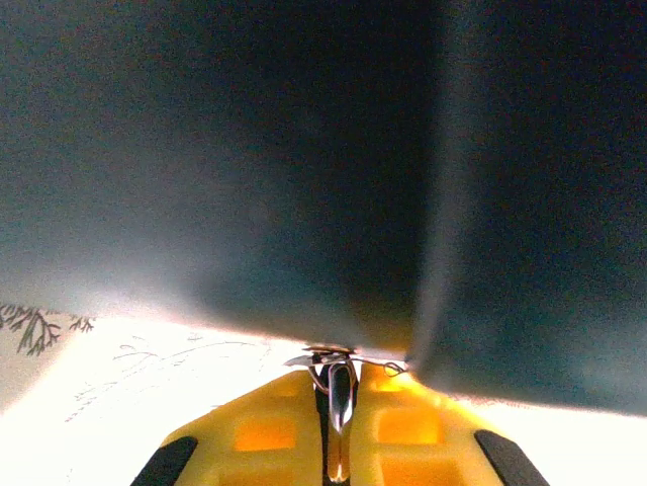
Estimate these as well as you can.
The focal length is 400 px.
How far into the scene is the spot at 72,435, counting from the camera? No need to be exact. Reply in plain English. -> The depth is 0.09 m.
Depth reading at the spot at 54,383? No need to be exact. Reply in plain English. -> The depth is 0.08 m.
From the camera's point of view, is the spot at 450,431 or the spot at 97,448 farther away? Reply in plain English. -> The spot at 97,448 is further away.
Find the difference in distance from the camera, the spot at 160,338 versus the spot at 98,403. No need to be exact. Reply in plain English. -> by 0.02 m
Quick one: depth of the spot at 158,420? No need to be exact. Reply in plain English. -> Maybe 0.12 m.
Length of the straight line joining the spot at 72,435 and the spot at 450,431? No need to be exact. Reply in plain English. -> Looks like 0.09 m.
